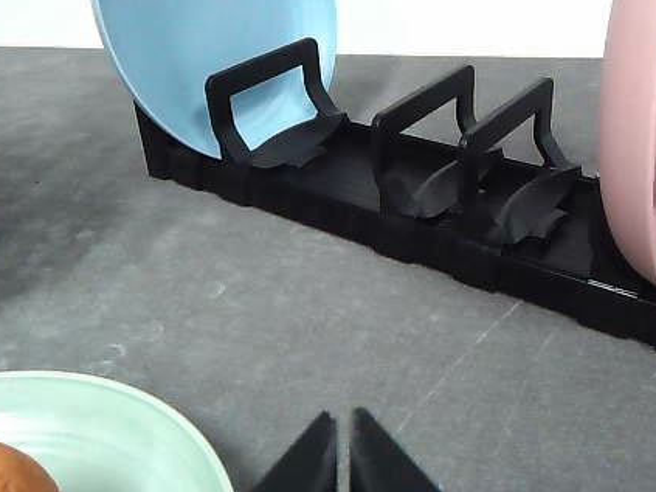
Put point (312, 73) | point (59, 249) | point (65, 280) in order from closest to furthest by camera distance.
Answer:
point (65, 280), point (59, 249), point (312, 73)

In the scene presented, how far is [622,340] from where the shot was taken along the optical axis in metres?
0.33

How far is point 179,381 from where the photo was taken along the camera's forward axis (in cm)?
31.5

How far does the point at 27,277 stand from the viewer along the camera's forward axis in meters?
0.39

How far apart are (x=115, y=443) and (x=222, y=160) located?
8.94 inches

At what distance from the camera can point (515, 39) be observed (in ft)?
2.24

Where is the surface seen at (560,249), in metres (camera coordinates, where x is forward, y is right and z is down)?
(0.383, 0.128, 0.002)

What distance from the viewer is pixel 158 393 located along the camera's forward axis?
30.9 cm

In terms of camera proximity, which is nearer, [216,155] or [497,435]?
[497,435]

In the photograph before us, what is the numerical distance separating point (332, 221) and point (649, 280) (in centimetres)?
18.0

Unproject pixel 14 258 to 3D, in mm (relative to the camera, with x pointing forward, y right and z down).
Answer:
(411, -181, 7)

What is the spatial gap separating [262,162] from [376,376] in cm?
19.9

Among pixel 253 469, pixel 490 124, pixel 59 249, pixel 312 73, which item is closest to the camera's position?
pixel 253 469

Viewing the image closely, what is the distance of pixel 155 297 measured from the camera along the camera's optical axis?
372 millimetres

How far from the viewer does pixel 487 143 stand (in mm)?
361

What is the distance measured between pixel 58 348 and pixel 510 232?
0.23 meters

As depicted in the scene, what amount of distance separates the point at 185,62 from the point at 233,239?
12.9 cm

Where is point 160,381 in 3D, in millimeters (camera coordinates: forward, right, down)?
(316, -75, 61)

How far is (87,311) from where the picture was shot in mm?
364

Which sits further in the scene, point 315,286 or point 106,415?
point 315,286

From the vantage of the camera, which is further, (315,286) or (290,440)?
(315,286)

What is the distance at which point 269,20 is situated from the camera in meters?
0.51

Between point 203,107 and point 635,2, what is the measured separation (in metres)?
0.30
